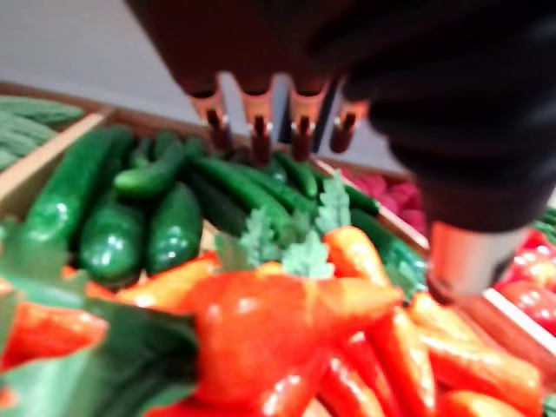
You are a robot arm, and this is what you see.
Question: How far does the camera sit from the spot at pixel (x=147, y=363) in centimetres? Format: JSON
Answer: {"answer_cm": 7.1}

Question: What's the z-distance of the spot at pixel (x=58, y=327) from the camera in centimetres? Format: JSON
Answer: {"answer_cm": 7.5}

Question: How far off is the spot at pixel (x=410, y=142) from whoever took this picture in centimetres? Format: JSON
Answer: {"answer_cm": 6.4}

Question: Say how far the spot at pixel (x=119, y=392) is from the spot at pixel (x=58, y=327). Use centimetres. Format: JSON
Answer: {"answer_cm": 2.8}

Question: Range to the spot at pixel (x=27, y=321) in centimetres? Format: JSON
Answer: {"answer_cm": 7.4}

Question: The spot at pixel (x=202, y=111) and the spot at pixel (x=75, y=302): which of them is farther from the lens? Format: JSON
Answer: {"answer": "spot at pixel (x=202, y=111)"}

